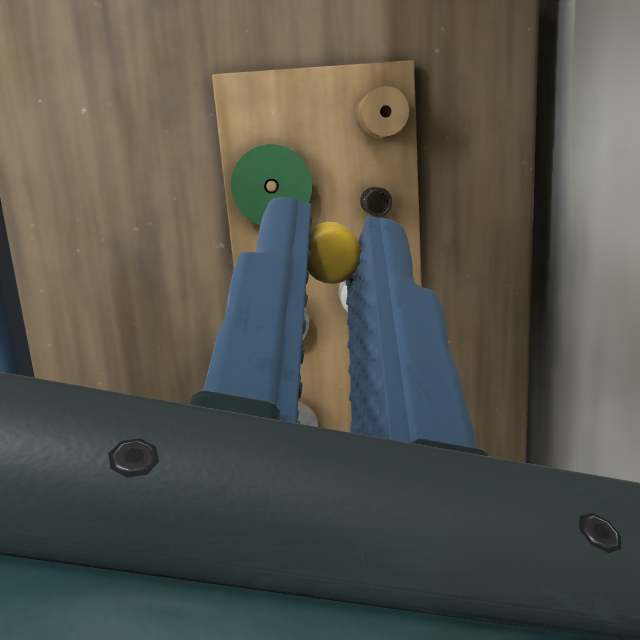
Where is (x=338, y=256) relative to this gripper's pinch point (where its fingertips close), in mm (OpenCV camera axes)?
(2, 5, -13)

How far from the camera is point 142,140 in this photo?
30.1 cm

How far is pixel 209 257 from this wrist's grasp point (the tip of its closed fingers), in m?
0.178

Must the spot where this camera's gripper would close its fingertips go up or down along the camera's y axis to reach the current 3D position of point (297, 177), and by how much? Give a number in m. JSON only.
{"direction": "up", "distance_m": 0.051}

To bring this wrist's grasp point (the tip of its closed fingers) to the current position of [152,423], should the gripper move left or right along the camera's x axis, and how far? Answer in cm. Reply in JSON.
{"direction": "left", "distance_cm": 2.0}

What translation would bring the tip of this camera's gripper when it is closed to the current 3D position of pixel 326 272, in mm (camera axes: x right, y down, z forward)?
(-1, 9, -12)

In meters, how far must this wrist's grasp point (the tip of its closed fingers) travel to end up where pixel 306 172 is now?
0.151

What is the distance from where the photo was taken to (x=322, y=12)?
0.293m

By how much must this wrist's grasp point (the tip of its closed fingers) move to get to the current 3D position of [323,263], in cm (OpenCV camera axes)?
(-0.2, 0.7, -1.3)

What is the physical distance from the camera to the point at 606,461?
0.300 metres

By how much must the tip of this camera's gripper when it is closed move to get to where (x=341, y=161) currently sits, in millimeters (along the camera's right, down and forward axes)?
(8, -61, 152)

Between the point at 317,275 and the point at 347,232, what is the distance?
1.2 cm

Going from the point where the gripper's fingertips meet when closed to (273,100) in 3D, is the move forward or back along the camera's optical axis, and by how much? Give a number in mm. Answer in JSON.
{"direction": "forward", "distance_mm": 142}

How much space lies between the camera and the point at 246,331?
98 millimetres

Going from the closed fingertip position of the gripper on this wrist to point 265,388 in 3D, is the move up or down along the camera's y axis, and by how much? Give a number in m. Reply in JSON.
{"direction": "down", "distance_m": 0.030}

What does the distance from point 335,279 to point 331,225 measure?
0.013m

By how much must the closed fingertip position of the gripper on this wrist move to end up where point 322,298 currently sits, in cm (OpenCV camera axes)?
(-0.1, 0.8, 16.9)

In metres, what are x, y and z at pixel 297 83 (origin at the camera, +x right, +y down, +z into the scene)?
(-0.011, -0.116, 0.292)

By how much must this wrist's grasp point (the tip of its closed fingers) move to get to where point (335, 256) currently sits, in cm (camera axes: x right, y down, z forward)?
(0.1, 0.5, -1.3)
